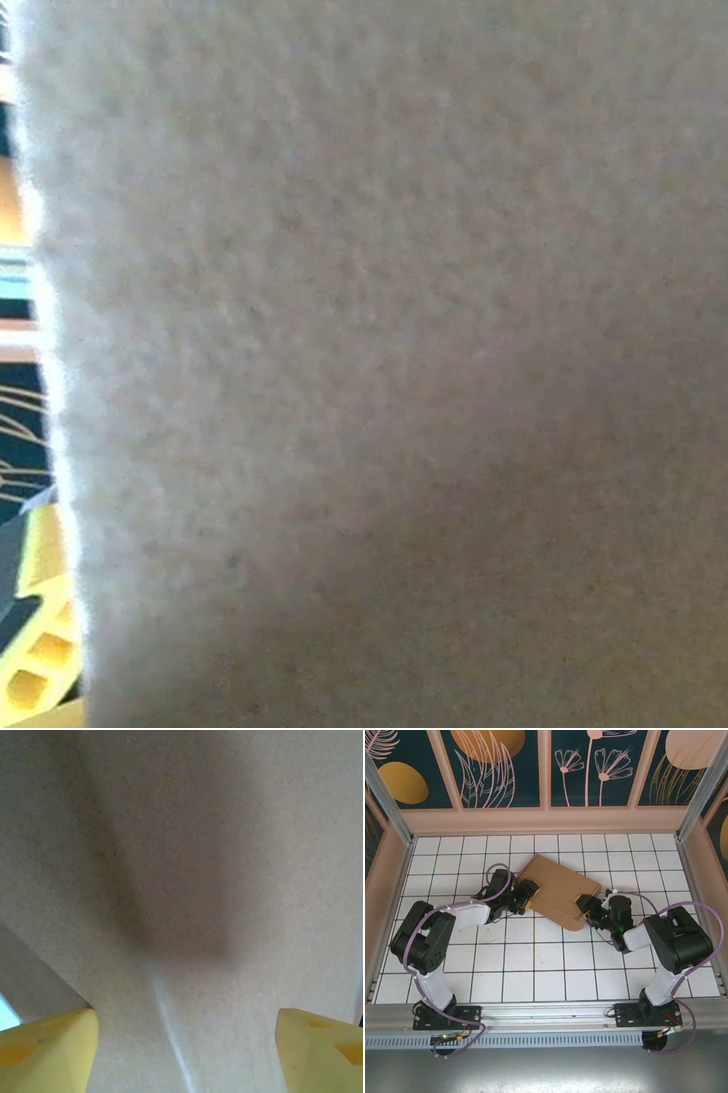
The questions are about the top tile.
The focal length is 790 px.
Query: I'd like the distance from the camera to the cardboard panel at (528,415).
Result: I'd say 4.7 cm.
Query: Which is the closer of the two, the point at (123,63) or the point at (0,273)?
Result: The point at (123,63) is in front.
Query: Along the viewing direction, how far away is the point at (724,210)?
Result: 4.4 cm or so.
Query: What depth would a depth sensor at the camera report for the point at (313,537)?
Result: The point at (313,537) sits about 4.9 cm away.
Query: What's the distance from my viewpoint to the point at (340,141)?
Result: Approximately 4.3 cm.
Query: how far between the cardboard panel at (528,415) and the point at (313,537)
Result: Roughly 1.5 cm.
